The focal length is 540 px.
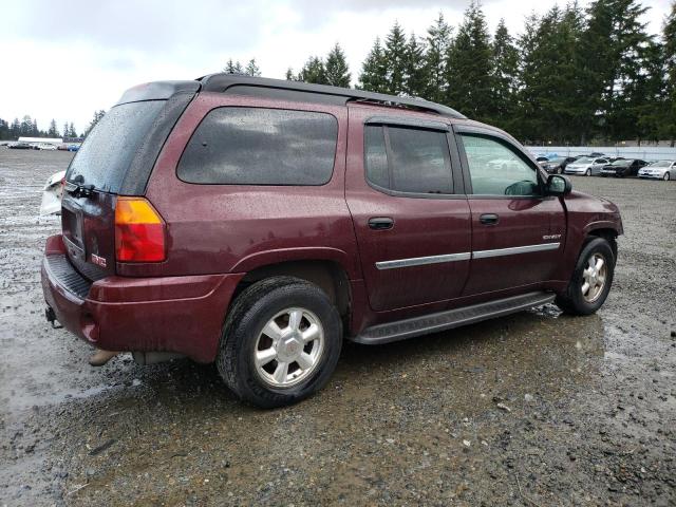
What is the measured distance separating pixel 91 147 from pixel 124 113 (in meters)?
0.39

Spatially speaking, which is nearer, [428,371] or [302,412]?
[302,412]

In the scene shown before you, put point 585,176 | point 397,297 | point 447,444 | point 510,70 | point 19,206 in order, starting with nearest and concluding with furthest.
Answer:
point 447,444 < point 397,297 < point 19,206 < point 585,176 < point 510,70

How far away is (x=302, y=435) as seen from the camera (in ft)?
9.59

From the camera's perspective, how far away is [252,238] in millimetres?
2914

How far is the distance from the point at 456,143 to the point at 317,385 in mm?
2053

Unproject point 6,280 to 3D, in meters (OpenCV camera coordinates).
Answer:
(-3.66, 0.30, 5.96)

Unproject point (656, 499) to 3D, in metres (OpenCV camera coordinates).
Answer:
(1.45, 1.12, 2.45)

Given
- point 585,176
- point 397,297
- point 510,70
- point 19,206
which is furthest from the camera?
point 510,70

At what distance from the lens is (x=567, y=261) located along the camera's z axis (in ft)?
15.7

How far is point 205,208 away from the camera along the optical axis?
9.17 ft

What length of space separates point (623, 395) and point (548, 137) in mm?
67812

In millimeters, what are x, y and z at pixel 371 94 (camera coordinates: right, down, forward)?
(235, -1122, 3803)

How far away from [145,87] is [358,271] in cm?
171

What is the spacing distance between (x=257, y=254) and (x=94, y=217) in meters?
0.89

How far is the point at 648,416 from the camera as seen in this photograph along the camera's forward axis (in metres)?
3.21

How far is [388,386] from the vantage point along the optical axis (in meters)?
3.55

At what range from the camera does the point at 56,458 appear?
2674mm

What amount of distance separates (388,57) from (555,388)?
66.4m

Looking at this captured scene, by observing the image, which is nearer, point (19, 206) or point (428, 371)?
point (428, 371)

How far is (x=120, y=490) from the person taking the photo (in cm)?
243

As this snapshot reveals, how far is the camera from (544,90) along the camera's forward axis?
62031mm

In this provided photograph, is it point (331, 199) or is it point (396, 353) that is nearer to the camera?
point (331, 199)
